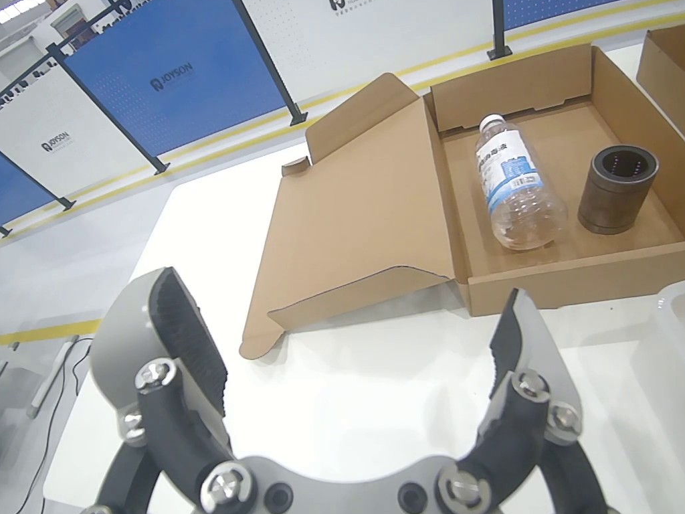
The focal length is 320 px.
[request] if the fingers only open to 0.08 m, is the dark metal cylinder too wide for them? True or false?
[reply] false
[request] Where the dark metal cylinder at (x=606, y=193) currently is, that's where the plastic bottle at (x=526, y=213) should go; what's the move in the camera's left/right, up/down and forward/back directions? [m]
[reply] 0.064 to the right / 0.016 up / 0.019 back
